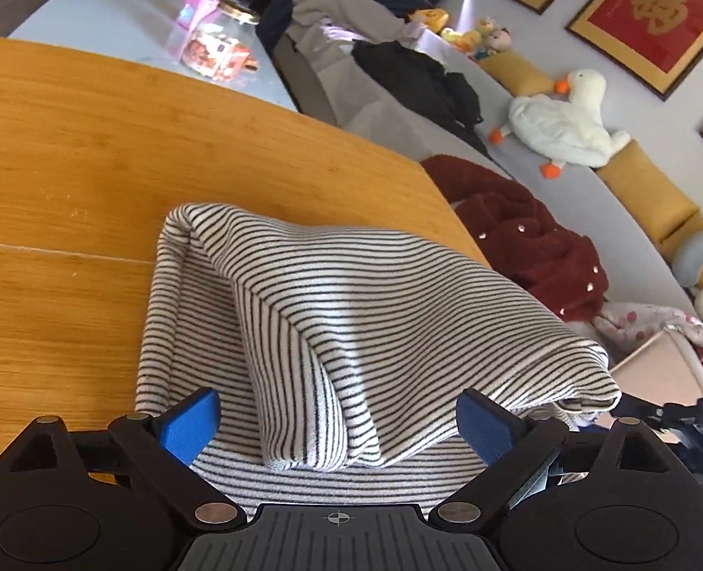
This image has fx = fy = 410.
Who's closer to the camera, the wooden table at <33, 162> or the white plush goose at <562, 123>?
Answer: wooden table
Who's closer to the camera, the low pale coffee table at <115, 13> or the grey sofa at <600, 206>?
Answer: low pale coffee table
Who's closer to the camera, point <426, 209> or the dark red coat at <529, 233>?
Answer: point <426, 209>
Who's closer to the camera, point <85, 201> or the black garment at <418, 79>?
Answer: point <85, 201>
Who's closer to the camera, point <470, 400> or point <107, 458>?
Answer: point <107, 458>
